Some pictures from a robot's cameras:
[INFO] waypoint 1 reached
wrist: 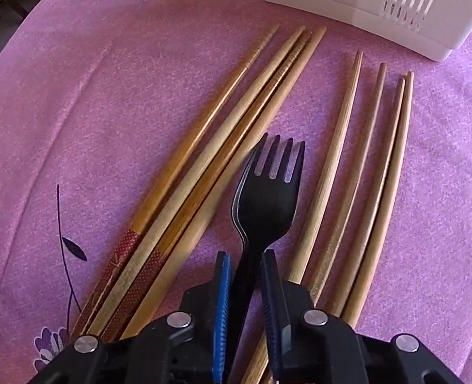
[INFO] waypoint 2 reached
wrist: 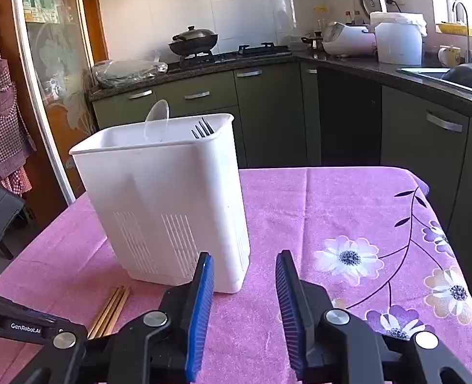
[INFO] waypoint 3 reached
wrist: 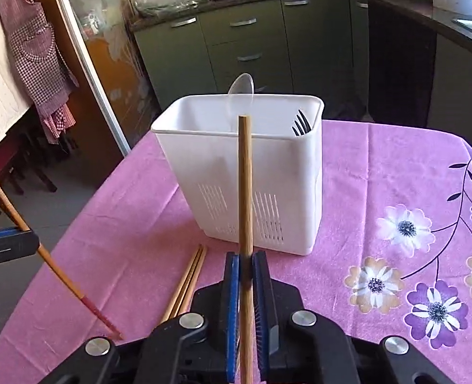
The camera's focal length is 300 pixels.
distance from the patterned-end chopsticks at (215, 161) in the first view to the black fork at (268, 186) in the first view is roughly 3 cm
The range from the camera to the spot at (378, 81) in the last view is 132 cm.
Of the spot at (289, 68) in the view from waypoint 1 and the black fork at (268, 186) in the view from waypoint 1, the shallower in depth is the black fork at (268, 186) in the view from waypoint 1.
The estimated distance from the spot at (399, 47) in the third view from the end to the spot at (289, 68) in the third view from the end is 8 cm.
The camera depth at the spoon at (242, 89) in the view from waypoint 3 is 26 cm.
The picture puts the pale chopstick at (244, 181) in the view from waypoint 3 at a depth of 13 cm.
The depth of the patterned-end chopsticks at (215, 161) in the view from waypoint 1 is 14 cm.
